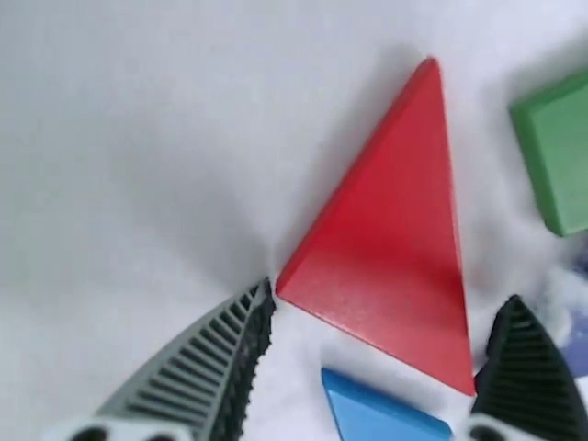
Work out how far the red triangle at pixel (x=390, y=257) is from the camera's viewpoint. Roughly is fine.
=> I'd estimate 11 cm.
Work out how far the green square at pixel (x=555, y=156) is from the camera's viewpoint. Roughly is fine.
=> I'd estimate 9 cm.
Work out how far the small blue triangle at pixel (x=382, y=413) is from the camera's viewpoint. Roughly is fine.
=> I'd estimate 13 cm.
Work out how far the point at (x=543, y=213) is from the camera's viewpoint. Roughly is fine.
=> I'd estimate 11 cm.
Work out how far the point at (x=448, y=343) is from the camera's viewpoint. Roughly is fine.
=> I'd estimate 12 cm.
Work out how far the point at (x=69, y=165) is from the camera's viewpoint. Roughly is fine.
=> I'd estimate 10 cm.
